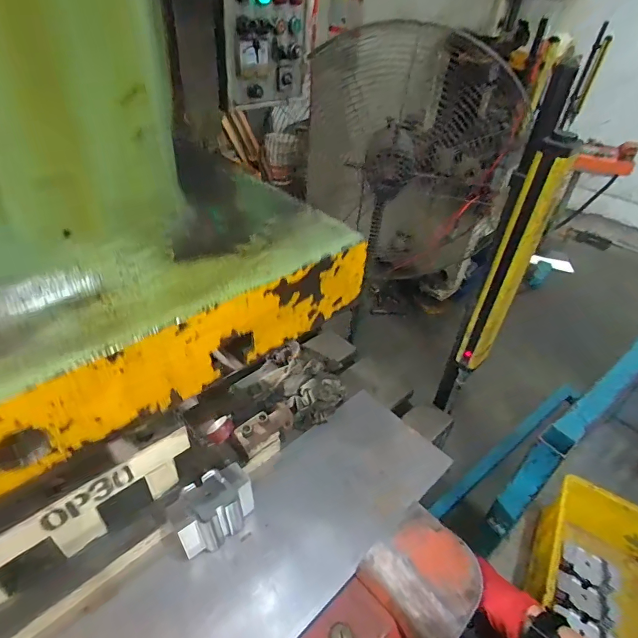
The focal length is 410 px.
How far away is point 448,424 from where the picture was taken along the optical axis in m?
0.725

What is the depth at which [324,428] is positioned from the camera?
70.4 cm

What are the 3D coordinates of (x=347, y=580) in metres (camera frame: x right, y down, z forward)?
(0.036, 0.332, 0.525)

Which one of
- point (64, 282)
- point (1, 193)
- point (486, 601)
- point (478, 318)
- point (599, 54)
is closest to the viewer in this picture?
point (1, 193)

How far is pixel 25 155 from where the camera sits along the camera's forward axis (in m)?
0.243

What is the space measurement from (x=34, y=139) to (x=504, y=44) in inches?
77.17

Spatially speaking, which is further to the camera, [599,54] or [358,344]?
[358,344]

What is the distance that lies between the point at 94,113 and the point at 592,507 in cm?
101.8

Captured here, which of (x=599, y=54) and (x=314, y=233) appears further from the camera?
(x=599, y=54)

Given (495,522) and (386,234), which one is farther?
(386,234)

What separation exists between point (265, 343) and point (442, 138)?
2.065m

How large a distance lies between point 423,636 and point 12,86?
24.49 inches

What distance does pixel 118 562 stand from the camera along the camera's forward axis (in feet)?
1.662

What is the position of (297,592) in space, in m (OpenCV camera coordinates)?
(-0.026, 0.341, 0.516)

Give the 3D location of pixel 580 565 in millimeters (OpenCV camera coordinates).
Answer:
(433, 409, 687)

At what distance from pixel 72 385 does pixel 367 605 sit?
1.511ft

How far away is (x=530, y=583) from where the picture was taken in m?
0.734

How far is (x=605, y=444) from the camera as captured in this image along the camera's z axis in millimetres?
986

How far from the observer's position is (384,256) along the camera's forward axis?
6.959ft

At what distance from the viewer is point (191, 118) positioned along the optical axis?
0.542 metres

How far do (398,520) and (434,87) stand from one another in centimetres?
186.1

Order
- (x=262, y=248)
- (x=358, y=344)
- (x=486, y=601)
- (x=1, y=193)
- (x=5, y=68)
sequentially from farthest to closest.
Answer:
(x=358, y=344), (x=486, y=601), (x=262, y=248), (x=1, y=193), (x=5, y=68)

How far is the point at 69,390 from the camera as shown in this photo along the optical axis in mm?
249
